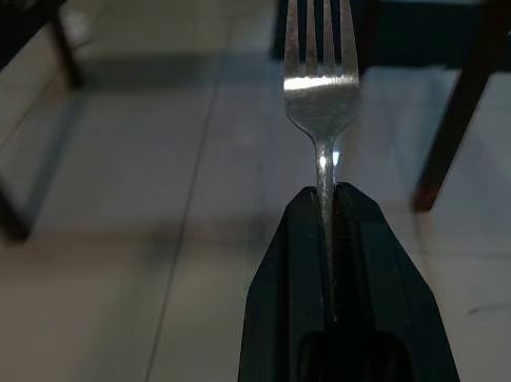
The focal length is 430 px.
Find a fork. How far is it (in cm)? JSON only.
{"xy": [320, 92], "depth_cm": 12.2}
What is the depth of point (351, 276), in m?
0.079
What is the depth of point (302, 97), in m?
0.122
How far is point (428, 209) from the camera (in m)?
0.990
